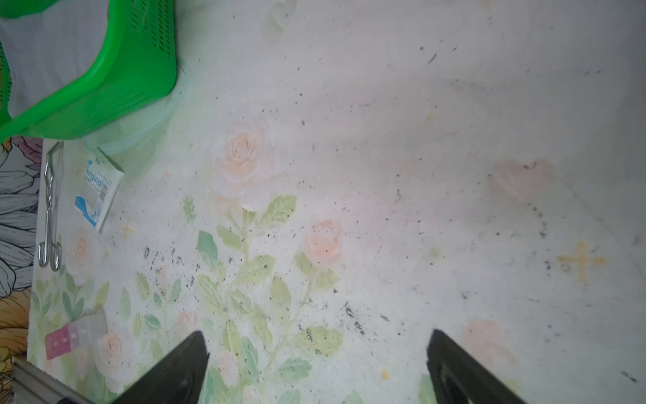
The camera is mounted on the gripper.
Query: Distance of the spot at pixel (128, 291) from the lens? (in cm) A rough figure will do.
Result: ~35 centimeters.
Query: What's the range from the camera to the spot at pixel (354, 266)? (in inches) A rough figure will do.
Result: ~9 inches.
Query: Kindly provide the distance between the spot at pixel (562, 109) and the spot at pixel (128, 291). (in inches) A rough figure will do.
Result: ~22 inches.
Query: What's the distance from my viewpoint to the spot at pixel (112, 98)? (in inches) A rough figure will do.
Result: ~12 inches.
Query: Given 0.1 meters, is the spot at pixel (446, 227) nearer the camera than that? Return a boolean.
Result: False
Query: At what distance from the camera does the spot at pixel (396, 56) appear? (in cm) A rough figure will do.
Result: ~22 centimeters.
